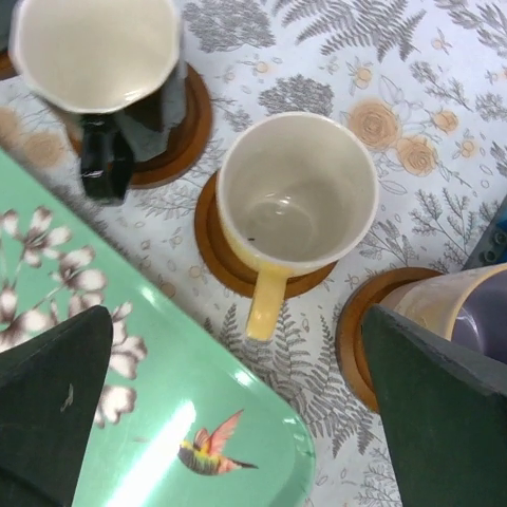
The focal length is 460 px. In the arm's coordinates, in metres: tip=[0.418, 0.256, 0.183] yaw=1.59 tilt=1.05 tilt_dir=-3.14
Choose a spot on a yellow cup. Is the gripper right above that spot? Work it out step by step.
Yellow cup: at (299, 195)
Spot straight below the gripper: (232, 328)
Error right in the image ≈ 0.048 m
Error up in the image ≈ 0.092 m
Image right, in the arm's axes = (cos(yaw), sin(yaw)) = (cos(1.59), sin(1.59)) = (-0.019, 1.000)
Image up, in the arm's axes = (-sin(yaw), cos(yaw)) = (-1.000, -0.019)
Move = error right × image right + error up × image up = 0.048 × (-0.019, 1.000) + 0.092 × (-1.000, -0.019) = (-0.093, 0.046) m
Target = tip + move = (0.418, 0.256) + (-0.093, 0.046) = (0.325, 0.302) m
Length of the move = √((-0.093)² + 0.046²) = 0.104 m
Lined up (within 0.02 m)? 0.104 ≥ 0.02, so no
